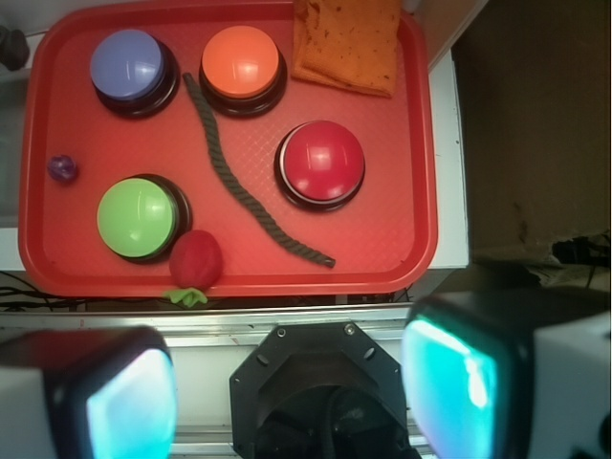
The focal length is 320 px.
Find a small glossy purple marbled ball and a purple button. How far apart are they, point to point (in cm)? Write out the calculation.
Small glossy purple marbled ball: pixel (62, 169), depth: about 28.4 cm
Purple button: pixel (133, 67), depth: about 27.6 cm
Difference across the image: about 11.6 cm
Depth difference = 28.4 - 27.6 = 0.8 cm
Straight-line distance = sqrt(difference across the image^2 + depth difference^2) = sqrt(11.6^2 + 0.8^2) = 11.6 cm
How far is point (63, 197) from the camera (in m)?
0.300
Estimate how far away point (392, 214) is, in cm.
30.6
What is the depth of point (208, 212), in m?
0.299
